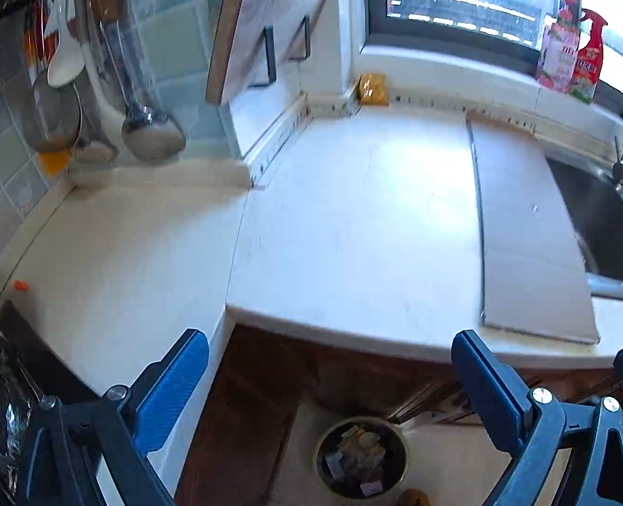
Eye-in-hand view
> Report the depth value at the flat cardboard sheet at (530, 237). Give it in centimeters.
29.0 centimeters
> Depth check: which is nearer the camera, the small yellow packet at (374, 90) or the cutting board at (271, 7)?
the cutting board
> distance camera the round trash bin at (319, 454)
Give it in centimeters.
60.3 centimeters
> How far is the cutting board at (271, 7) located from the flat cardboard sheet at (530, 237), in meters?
0.410 meters
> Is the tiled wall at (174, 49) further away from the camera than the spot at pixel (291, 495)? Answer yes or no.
no
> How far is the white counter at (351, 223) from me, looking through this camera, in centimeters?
33.9 centimeters
